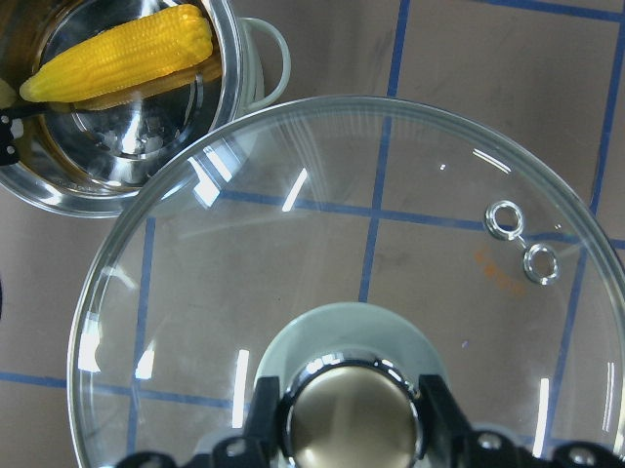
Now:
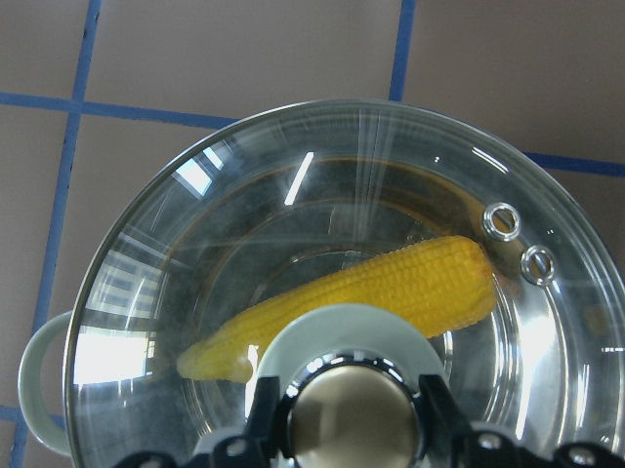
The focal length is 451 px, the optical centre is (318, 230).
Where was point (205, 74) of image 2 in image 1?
out of view
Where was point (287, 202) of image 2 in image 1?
out of view
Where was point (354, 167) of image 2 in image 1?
out of view
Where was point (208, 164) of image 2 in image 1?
out of view
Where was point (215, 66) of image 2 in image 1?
out of view
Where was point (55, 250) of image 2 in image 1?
out of view
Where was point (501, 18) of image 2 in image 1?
out of view
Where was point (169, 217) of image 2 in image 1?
out of view
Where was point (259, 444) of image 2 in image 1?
on the gripper
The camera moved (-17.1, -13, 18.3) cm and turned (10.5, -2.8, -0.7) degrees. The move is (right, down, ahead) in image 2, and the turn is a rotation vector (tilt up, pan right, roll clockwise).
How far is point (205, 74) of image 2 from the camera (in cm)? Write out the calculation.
In image 1: out of view, so can't triangulate
Depth ≈ 34.6 cm
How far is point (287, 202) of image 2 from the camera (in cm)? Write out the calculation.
In image 1: out of view, so can't triangulate
Depth ≈ 24.8 cm
